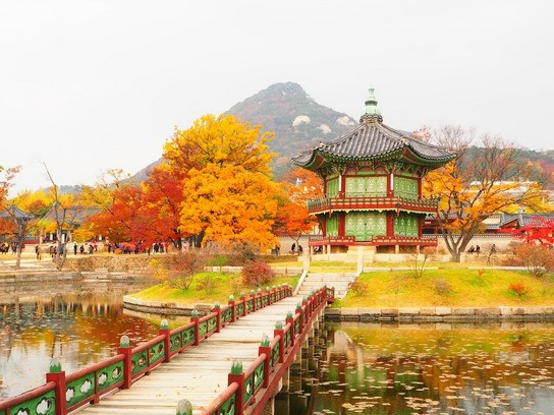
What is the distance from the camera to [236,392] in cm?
905

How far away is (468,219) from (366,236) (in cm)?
1044

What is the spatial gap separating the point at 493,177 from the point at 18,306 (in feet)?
126

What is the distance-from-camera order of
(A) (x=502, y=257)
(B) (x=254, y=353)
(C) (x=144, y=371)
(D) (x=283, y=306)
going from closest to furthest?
(C) (x=144, y=371) < (B) (x=254, y=353) < (D) (x=283, y=306) < (A) (x=502, y=257)

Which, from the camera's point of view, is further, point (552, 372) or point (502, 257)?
point (502, 257)

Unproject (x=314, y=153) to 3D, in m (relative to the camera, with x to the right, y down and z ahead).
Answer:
(3.06, -4.47, 45.90)

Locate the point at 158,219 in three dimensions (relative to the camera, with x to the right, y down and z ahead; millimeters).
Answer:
(-10619, 1058, 50923)

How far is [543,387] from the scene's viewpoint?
15.9 metres

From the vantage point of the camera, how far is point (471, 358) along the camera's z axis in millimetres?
19889

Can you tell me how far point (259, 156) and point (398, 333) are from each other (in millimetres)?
30211

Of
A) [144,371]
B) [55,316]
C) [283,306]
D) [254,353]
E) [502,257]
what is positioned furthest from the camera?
[502,257]

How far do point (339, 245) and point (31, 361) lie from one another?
92.6ft

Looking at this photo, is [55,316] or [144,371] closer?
[144,371]

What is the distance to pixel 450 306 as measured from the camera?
30.5 meters

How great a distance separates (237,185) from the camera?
43549mm

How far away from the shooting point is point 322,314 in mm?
28576

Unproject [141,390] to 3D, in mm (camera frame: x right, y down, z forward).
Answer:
(-2665, 3593, 11121)

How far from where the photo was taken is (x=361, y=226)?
4430cm

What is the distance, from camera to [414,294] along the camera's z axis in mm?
31940

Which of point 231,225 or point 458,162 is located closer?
point 231,225

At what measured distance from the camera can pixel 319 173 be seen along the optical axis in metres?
49.6

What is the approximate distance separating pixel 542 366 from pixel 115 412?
14967 millimetres

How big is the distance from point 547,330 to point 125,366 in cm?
2307
